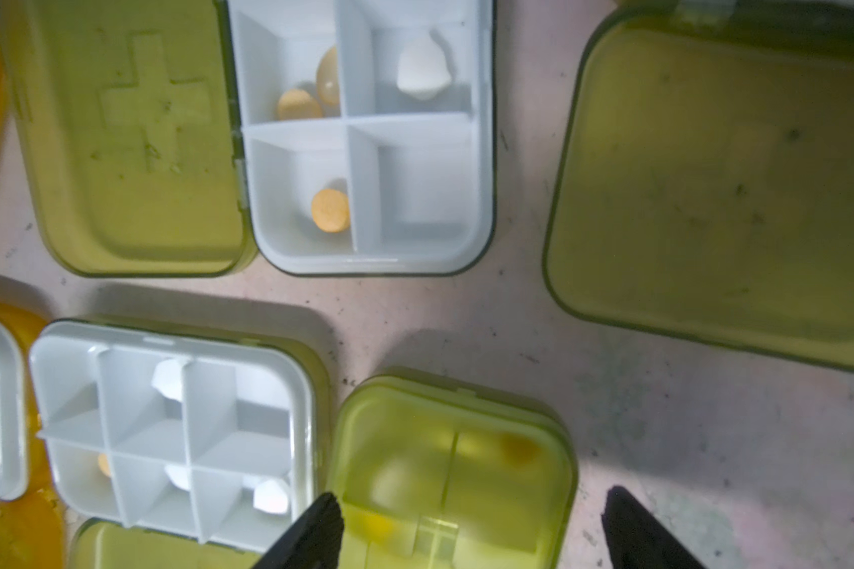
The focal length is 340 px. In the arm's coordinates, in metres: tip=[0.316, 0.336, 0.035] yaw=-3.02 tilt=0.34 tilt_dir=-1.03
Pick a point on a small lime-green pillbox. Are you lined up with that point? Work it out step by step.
Small lime-green pillbox: pixel (451, 467)
Going straight down, the gripper lands at: (467, 491)
Error right in the image ≈ -0.004 m
Error up in the image ≈ 0.006 m
Image right, in the arm's axes = (cos(yaw), sin(yaw)) = (cos(-3.02), sin(-3.02)) = (-0.993, -0.121)
Image up, in the arm's axes = (-sin(yaw), cos(yaw)) = (0.121, -0.993)
Move = error right × image right + error up × image up = -0.004 × (-0.993, -0.121) + 0.006 × (0.121, -0.993) = (0.005, -0.005) m
Goal = tip + move = (0.316, 0.336) + (0.005, -0.005) = (0.321, 0.331) m
Distance to move = √(0.005² + (-0.005)²) = 0.007 m
Lined up (within 0.02 m)? 0.007 < 0.02, so yes
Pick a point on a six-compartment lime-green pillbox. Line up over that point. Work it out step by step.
Six-compartment lime-green pillbox: pixel (171, 425)
Going straight down, the gripper lands at: (467, 491)
Error right in the image ≈ -0.110 m
Error up in the image ≈ 0.004 m
Image right, in the arm's axes = (cos(yaw), sin(yaw)) = (cos(-3.02), sin(-3.02)) = (-0.993, -0.121)
Image up, in the arm's axes = (-sin(yaw), cos(yaw)) = (0.121, -0.993)
Move = error right × image right + error up × image up = -0.110 × (-0.993, -0.121) + 0.004 × (0.121, -0.993) = (0.110, 0.009) m
Goal = tip + move = (0.316, 0.336) + (0.110, 0.009) = (0.426, 0.345) m
Distance to move = √(0.110² + 0.009²) = 0.110 m
Lined up already (within 0.02 m)? 0.110 ≥ 0.02, so no
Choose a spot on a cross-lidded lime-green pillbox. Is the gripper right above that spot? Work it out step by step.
Cross-lidded lime-green pillbox: pixel (365, 138)
Going straight down, the gripper lands at: (467, 491)
Error right in the image ≈ -0.028 m
Error up in the image ≈ 0.091 m
Image right, in the arm's axes = (cos(yaw), sin(yaw)) = (cos(-3.02), sin(-3.02)) = (-0.993, -0.121)
Image up, in the arm's axes = (-sin(yaw), cos(yaw)) = (0.121, -0.993)
Move = error right × image right + error up × image up = -0.028 × (-0.993, -0.121) + 0.091 × (0.121, -0.993) = (0.039, -0.087) m
Goal = tip + move = (0.316, 0.336) + (0.039, -0.087) = (0.355, 0.249) m
Distance to move = √(0.039² + (-0.087)²) = 0.095 m
Lined up (within 0.02 m)? 0.095 ≥ 0.02, so no
